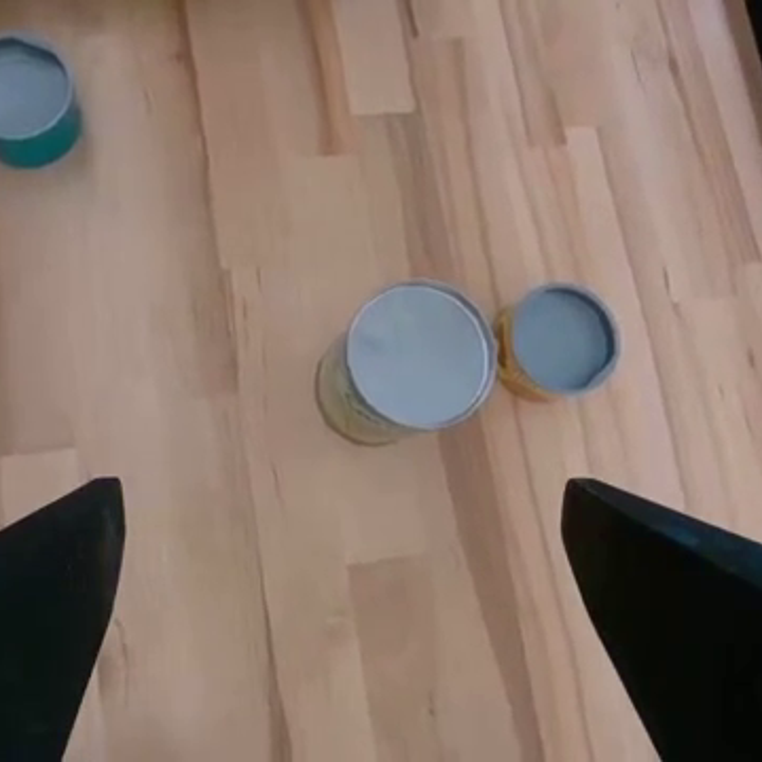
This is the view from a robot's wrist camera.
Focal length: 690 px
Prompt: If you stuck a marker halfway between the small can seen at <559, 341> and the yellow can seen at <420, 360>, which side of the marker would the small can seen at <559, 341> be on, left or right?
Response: right

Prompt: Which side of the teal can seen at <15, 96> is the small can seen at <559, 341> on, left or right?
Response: right

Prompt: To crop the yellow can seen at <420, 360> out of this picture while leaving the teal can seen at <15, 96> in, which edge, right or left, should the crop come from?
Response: right

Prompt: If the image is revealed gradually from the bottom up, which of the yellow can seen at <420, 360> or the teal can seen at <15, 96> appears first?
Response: the yellow can

